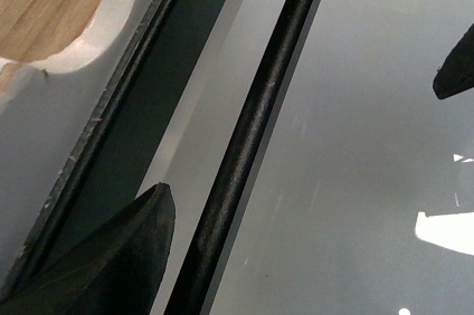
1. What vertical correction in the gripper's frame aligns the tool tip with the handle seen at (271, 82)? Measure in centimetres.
Up: 2.4 centimetres.
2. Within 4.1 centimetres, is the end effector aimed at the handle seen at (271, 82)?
Yep.
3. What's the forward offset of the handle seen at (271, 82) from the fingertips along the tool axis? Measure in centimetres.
1.3 centimetres.
